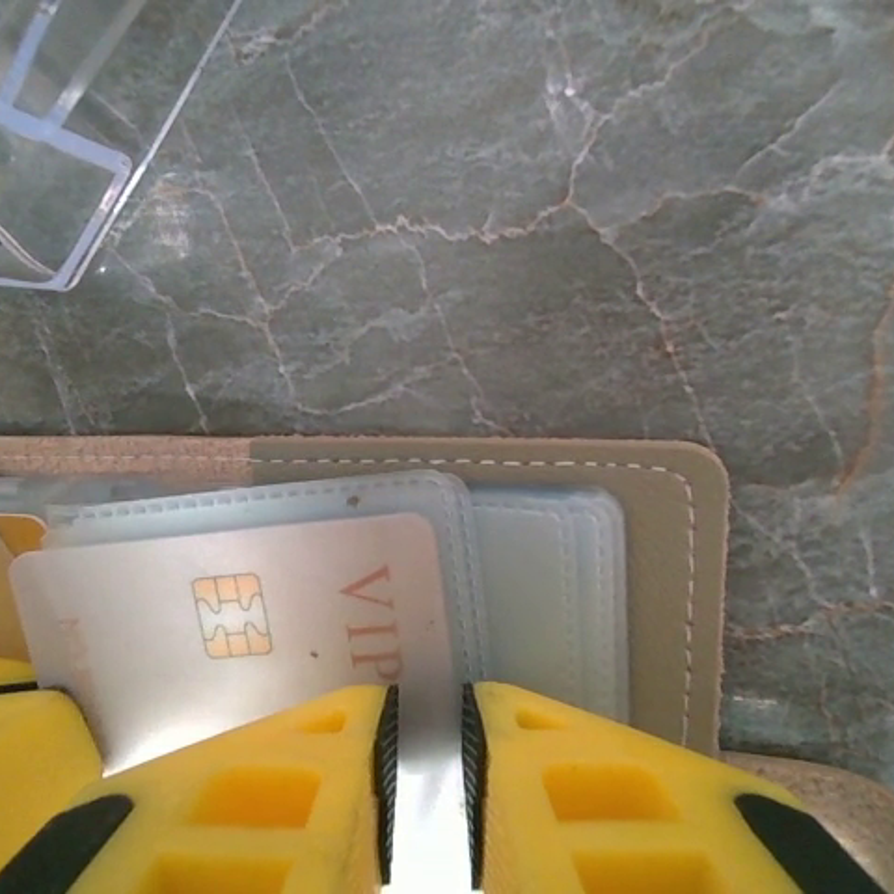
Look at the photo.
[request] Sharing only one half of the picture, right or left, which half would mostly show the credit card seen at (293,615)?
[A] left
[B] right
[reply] A
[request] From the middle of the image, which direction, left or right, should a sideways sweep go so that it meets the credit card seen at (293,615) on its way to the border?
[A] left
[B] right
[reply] A
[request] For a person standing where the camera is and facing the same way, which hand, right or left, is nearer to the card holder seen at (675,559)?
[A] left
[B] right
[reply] B
